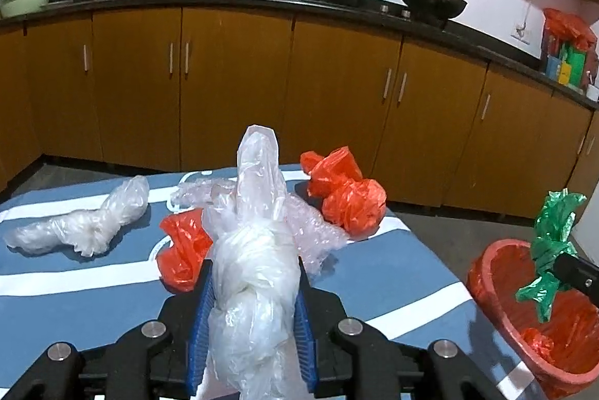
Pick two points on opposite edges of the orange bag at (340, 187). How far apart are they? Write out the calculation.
Real size ≈ 12.8 cm
Edge pixels: (309, 151), (376, 229)
Size in the image = √((376 − 309)² + (229 − 151)²) = 103 px
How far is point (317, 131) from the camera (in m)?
1.125
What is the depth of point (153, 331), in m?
0.074
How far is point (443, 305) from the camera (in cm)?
27.8
